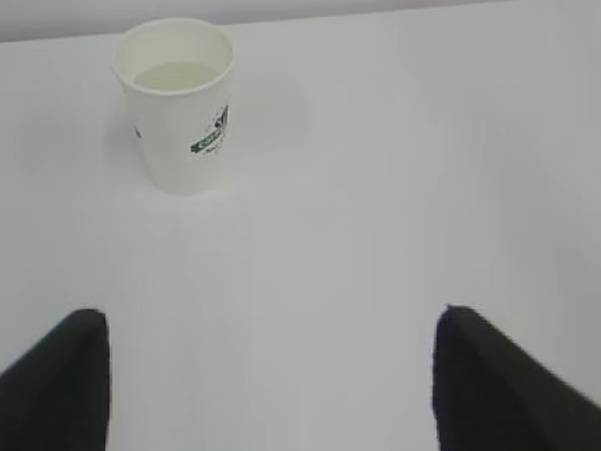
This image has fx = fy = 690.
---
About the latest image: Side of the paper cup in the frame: left.
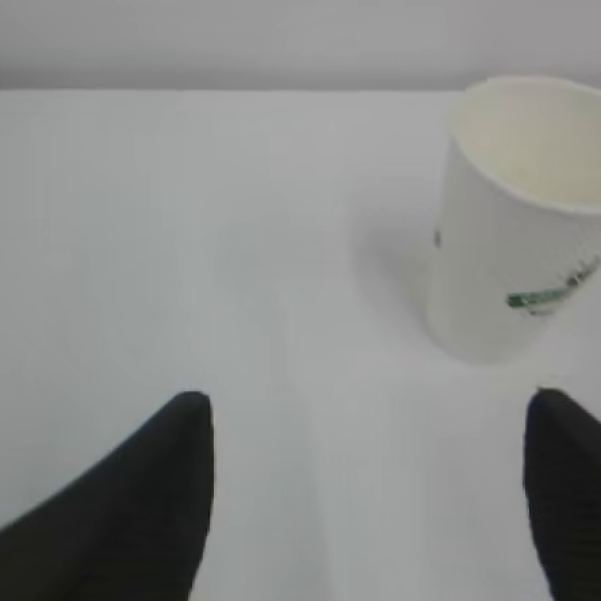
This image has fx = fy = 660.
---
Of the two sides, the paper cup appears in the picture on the right.
